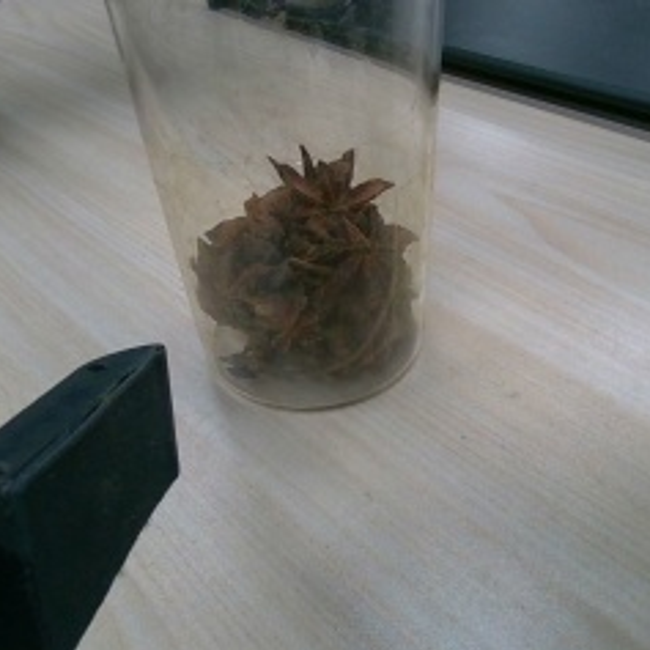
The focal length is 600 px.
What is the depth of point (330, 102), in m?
0.110
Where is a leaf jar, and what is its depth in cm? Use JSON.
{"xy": [286, 86], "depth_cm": 10.6}
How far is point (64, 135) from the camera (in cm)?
27.7
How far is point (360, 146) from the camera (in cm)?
11.7
